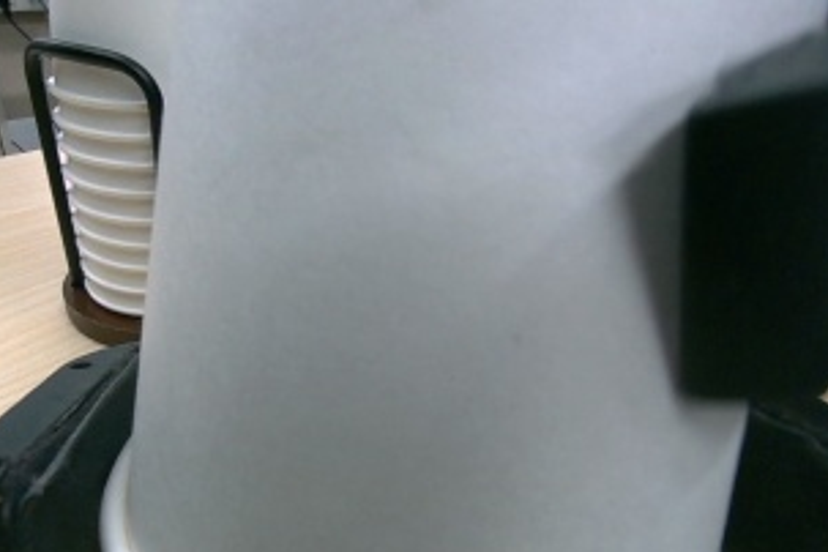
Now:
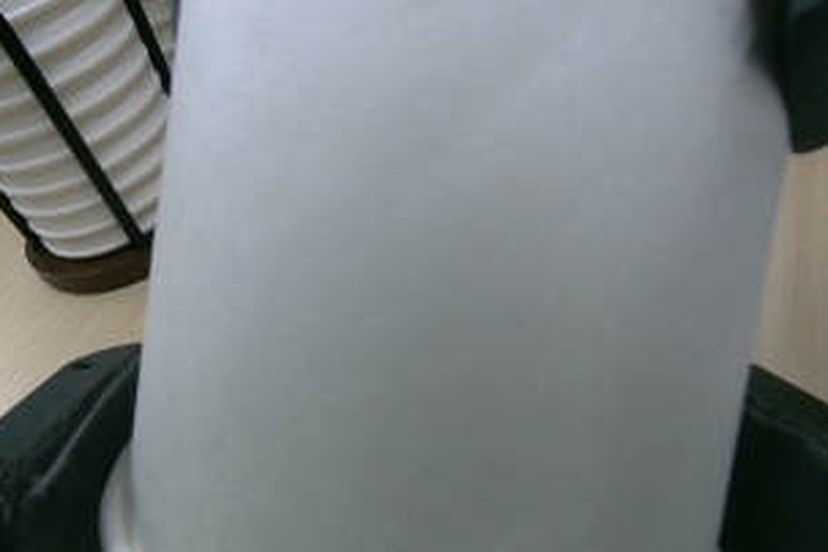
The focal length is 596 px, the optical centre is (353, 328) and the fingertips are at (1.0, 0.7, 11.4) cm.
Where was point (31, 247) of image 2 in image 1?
[70, 281]
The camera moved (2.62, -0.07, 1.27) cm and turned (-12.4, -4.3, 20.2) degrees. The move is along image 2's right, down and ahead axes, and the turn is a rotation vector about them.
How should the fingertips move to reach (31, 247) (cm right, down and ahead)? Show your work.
Same point in image 1: (70, 281)
Lens distortion: small
With the camera's turn undone = (70, 281) rotated by (12.4, 4.3, -20.2) degrees = (96, 247)
Parallax in x = 96 - 31 = 65 px
Pixels from centre = 96 - 353 = -257 px
Depth = (focal length * move right - pixels from centre * move ahead) / parallax = (596 * 2.62 - (-257) * 1.27) / 65 = (1561.52 - (-326.39)) / 65 = 1887.91 / 65 = 29.0 cm
Right of the camera = (x - centre x) * depth / focal length = (31 - 353) * 29.0 / 596 = -15.7 cm
Down from the camera = (y - centre y) * depth / focal length = (247 - 328) * 29.0 / 596 = -3.9 cm
From the fingertips = (right, down, depth) - fingertips = (-15.7, -3.9, 29.0) - (1.0, 0.7, 11.4) = (-16.7, -4.6, 17.6) cm
If I closed now, would that point be between the fingertips? no
